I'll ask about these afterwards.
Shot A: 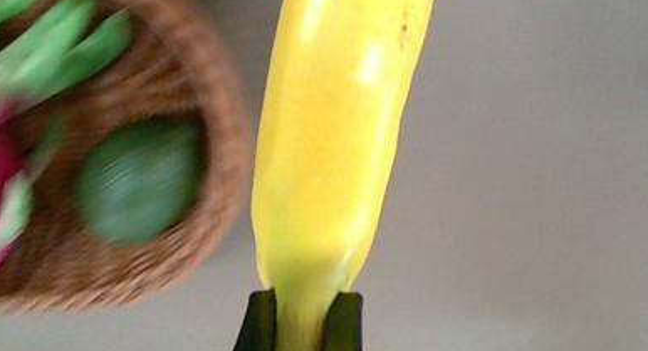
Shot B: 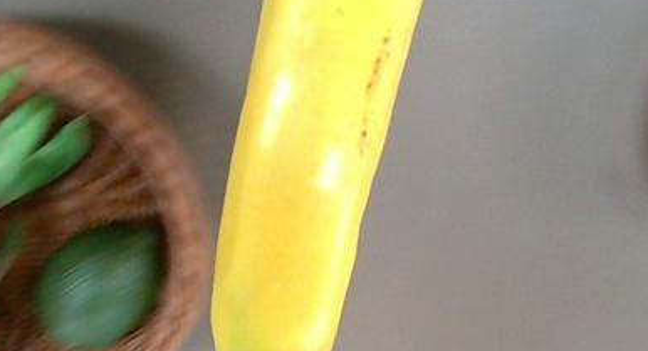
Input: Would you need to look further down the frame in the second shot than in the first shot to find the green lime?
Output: yes
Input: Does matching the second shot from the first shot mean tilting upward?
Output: yes
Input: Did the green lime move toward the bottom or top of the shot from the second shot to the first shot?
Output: top
